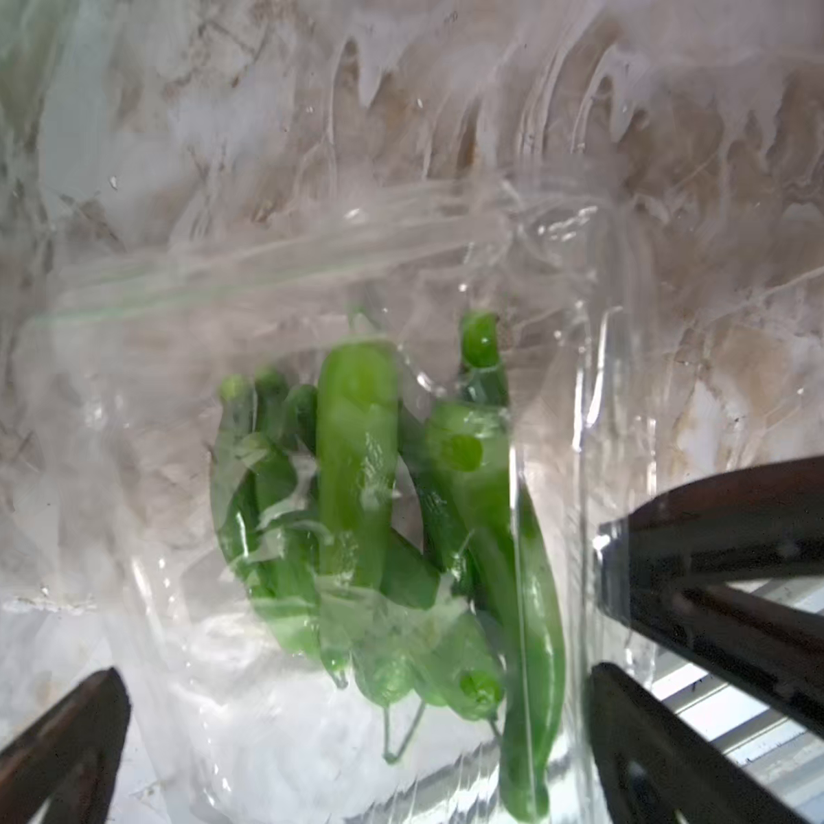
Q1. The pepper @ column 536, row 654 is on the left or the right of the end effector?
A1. right

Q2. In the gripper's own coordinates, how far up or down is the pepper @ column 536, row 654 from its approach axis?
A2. 2.2 cm down

